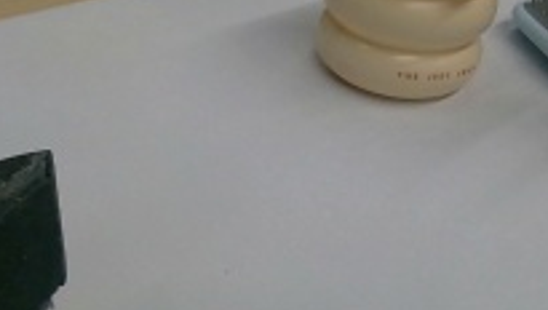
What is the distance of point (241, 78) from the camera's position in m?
0.349

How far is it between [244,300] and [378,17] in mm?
167

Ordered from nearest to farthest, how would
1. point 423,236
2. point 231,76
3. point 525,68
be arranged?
point 423,236 < point 231,76 < point 525,68

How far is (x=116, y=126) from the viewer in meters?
0.302

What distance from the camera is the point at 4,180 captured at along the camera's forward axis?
75 millimetres

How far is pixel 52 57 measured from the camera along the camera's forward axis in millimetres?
349

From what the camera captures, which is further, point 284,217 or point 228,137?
point 228,137

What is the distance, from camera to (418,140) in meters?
0.313

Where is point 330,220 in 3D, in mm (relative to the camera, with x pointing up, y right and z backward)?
(-29, 25, -261)

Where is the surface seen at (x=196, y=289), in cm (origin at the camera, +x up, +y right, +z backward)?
(-5.2, -2.9, -22.6)

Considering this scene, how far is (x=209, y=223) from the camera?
254mm

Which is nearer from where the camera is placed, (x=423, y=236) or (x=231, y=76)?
(x=423, y=236)

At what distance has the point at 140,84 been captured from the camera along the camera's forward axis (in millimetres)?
335

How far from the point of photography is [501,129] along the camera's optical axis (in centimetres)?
32.8

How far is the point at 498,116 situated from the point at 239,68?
158 mm

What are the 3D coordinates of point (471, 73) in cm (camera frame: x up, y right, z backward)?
(4.9, 11.9, -34.2)

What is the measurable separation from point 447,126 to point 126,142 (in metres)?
0.175

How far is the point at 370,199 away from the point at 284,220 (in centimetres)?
4.4

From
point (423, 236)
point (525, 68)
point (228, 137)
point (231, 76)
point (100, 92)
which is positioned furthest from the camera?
point (525, 68)

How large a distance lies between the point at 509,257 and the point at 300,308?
0.097 meters

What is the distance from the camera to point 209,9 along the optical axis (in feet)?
1.373

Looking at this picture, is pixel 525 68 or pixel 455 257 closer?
pixel 455 257

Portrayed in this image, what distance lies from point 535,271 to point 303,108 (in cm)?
14.7
